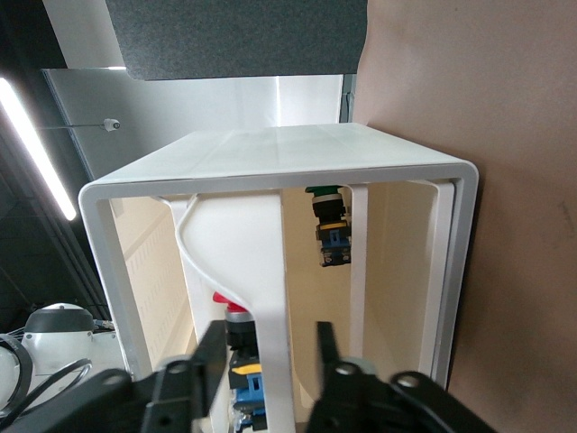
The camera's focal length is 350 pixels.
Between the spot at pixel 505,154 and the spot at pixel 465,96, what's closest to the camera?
The spot at pixel 505,154.
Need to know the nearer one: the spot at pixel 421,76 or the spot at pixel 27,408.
The spot at pixel 421,76.
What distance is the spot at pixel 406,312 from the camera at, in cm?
38.1 cm.
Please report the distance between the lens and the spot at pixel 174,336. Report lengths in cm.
38.8 cm.
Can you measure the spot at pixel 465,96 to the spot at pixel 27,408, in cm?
58.8 cm.
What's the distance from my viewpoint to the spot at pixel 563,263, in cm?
18.9 cm.
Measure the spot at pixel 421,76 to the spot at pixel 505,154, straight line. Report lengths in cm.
16.6 cm.
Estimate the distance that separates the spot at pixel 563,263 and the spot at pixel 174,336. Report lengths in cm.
35.8 cm.
